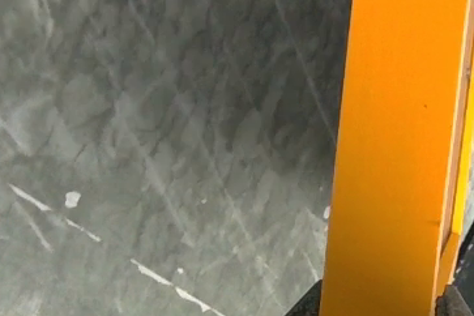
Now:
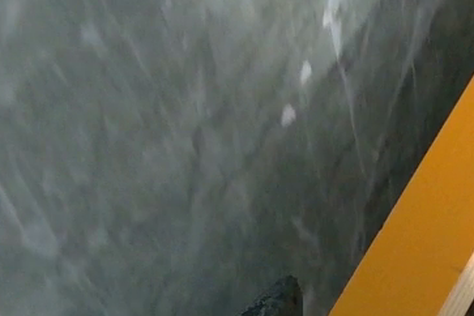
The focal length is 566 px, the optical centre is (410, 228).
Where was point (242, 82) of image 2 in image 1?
out of view
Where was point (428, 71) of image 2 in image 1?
out of view
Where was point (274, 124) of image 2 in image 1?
out of view
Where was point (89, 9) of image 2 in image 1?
out of view
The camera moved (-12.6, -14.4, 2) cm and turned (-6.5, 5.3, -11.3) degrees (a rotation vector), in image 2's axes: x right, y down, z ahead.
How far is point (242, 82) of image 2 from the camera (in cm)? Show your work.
Match in image 1: out of view, so can't triangulate
Depth by eye ~ 12.0 cm
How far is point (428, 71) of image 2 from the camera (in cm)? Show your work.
Match in image 1: out of view, so can't triangulate
Depth by eye ~ 16.6 cm
